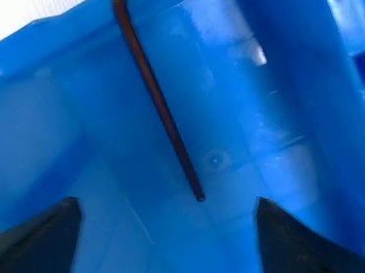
**What distance lies between the blue bin at 338,115 and the tips of the gripper? (Unit: mm) Return JSON.**
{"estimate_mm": 78}

